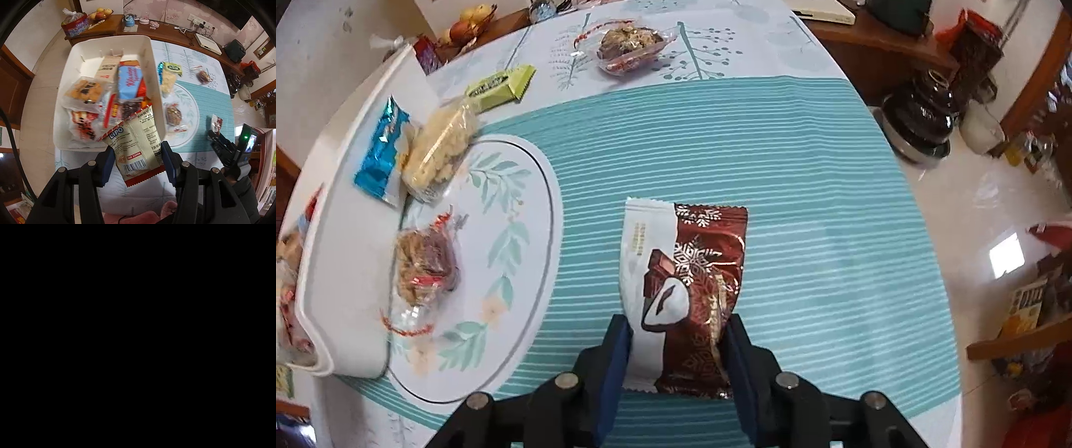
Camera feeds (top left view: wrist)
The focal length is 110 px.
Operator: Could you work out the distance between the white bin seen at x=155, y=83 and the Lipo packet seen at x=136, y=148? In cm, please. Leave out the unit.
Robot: 17.7
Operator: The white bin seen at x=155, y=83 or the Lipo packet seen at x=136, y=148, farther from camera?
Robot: white bin
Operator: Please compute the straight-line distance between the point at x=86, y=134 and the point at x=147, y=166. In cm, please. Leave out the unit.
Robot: 15.6
